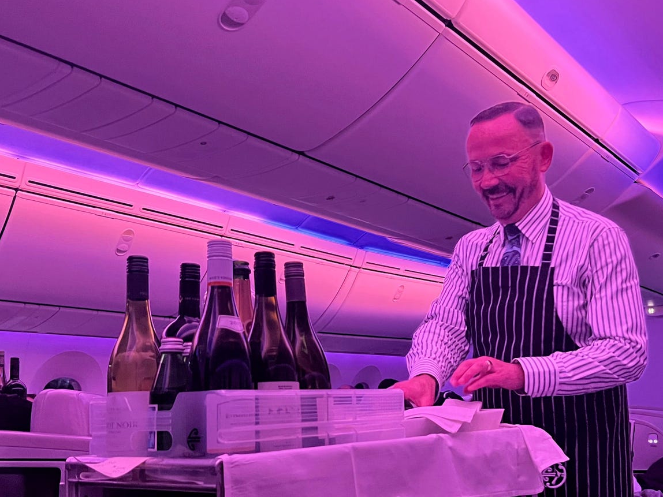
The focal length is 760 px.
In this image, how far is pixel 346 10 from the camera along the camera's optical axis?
3.35 metres

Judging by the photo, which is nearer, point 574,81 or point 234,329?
point 234,329

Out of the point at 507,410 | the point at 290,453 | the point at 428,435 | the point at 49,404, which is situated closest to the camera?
the point at 290,453

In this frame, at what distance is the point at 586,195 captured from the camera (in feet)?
21.3

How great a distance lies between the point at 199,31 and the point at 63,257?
4285mm

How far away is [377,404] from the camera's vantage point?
132cm

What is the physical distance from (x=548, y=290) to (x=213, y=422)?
110cm

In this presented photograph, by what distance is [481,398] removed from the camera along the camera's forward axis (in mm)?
2084

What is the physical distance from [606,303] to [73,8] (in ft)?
7.68

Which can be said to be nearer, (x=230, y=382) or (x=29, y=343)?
(x=230, y=382)

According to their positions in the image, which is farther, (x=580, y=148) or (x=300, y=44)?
(x=580, y=148)

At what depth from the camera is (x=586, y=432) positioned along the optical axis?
1.83m

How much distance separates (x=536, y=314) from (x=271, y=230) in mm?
6427

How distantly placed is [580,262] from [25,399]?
3.94 metres

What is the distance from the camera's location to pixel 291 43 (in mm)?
3480

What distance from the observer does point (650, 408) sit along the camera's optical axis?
27.0 ft

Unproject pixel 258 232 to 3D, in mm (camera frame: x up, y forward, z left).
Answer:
(164, 8026, 770)

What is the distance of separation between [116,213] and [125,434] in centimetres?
588

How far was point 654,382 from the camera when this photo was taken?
534 inches

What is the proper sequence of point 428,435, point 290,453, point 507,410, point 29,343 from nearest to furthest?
point 290,453
point 428,435
point 507,410
point 29,343

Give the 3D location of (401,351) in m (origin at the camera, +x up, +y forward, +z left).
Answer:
(-1.84, 13.53, -1.24)

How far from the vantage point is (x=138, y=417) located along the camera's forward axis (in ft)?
3.97

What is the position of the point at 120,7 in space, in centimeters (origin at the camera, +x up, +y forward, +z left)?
(96, 304, 84)
